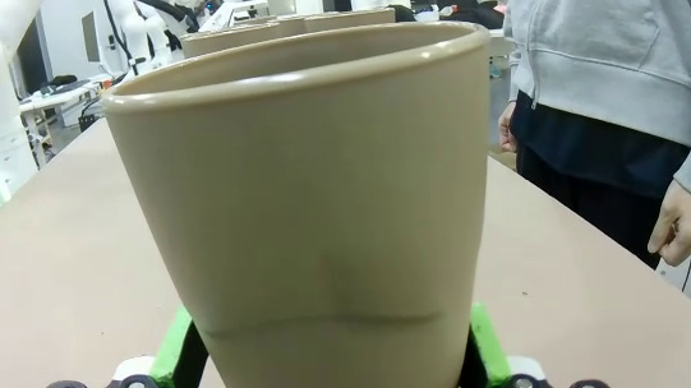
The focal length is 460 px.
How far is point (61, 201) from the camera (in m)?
0.514
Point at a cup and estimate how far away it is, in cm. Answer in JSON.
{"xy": [307, 169], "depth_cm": 6.1}
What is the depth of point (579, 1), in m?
0.451
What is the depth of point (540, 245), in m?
0.292
